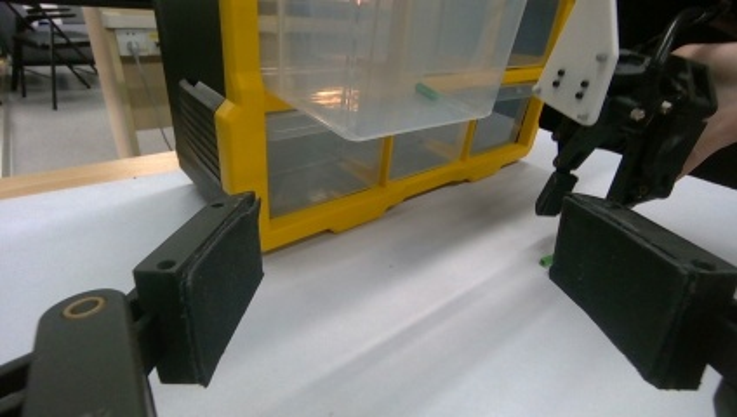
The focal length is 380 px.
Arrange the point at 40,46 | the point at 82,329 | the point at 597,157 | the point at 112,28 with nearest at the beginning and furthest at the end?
the point at 82,329, the point at 597,157, the point at 112,28, the point at 40,46

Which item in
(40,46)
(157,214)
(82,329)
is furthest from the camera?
(40,46)

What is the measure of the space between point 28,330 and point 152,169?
0.237 metres

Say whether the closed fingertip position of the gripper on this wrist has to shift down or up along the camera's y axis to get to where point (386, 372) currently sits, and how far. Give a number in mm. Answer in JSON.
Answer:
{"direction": "down", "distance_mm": 89}

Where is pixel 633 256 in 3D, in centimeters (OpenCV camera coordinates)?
(5.4, 1.0, 7.7)

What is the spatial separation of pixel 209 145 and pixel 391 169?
0.162m

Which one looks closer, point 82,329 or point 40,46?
point 82,329

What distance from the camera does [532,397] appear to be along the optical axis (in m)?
0.204

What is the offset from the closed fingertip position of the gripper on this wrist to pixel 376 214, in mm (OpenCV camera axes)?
(-3, 3, 230)

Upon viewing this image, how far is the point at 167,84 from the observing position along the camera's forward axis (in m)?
0.314

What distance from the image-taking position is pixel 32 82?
10.034 feet

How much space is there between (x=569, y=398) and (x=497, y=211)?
203 millimetres

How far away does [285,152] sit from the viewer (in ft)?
0.877

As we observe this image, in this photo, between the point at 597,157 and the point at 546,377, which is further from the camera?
the point at 597,157

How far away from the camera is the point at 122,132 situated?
4.590ft

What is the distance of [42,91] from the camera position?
9.463 feet

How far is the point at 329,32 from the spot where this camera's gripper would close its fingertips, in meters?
0.117

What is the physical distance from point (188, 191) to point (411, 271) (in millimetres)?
223

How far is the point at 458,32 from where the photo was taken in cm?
20.0

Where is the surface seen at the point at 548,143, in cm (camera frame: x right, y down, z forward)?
(27.0, -9.9, 56.5)

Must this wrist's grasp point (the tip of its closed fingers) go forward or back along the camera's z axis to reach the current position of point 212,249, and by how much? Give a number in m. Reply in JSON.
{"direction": "back", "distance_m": 0.035}

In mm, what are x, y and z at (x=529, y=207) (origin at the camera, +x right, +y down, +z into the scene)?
(166, -1, 390)

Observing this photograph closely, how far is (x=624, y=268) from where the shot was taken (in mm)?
79

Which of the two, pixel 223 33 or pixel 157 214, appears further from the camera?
pixel 157 214

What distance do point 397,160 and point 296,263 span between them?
13.7cm

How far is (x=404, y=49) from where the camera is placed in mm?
185
